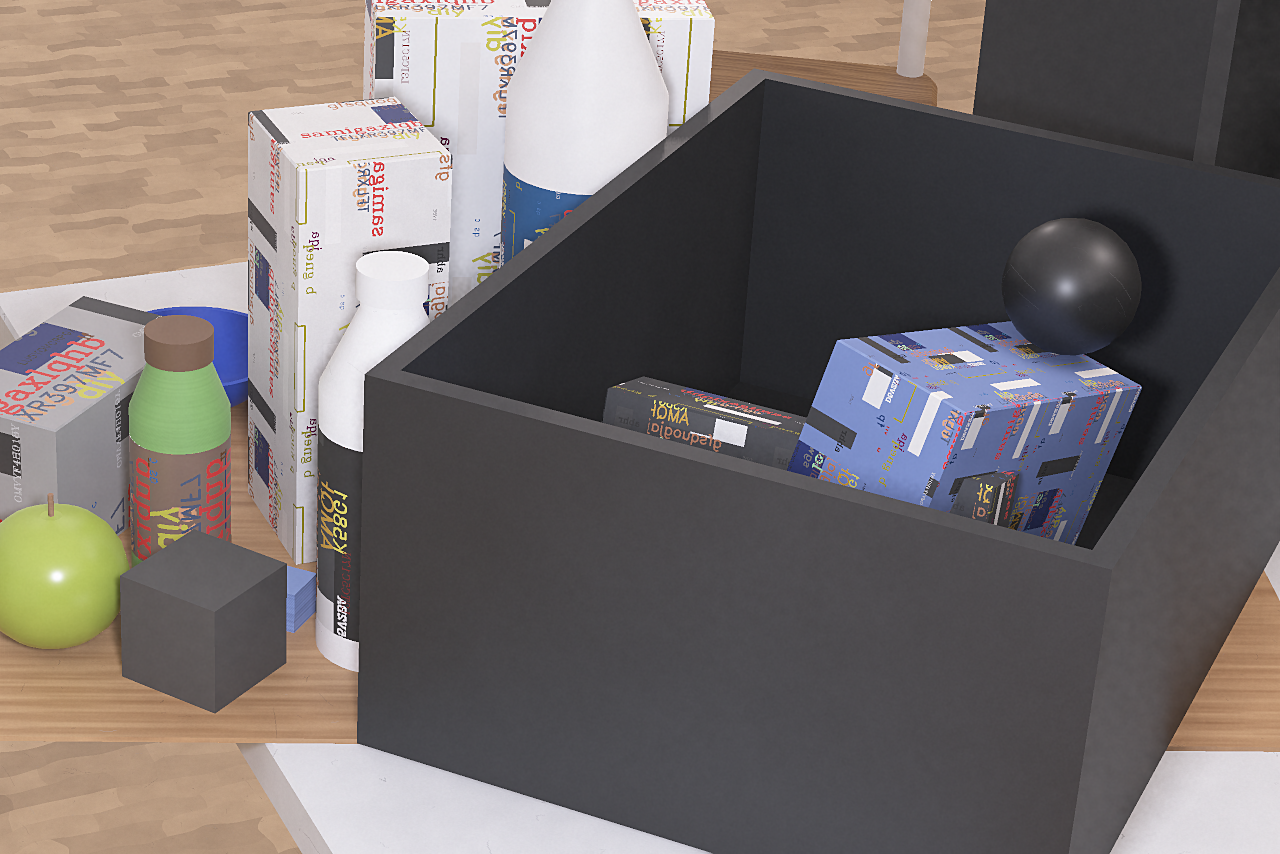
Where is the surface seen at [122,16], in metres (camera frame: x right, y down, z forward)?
(-0.777, -0.616, 4.483)

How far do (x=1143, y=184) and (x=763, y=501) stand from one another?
1.284 ft

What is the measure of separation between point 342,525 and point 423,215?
14.7cm

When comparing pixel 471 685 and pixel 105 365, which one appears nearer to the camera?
pixel 471 685

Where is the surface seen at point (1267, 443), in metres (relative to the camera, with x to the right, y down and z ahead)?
(0.278, 0.007, 1.324)

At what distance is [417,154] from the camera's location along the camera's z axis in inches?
50.96

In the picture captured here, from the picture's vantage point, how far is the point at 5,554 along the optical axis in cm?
125.4

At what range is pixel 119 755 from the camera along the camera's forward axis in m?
2.737

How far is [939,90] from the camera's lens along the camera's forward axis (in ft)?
14.479

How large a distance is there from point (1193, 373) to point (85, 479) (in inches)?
20.79

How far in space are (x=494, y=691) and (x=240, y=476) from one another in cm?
28.6

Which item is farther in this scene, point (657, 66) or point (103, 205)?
point (103, 205)

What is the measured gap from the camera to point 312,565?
4.463 feet

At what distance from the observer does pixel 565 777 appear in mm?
1194

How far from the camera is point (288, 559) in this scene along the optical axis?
1.364m

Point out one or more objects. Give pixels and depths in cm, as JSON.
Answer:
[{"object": "ball", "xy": [1071, 286], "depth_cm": 130.6}]

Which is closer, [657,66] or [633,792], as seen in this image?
[633,792]

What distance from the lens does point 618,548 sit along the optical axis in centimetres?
113.9
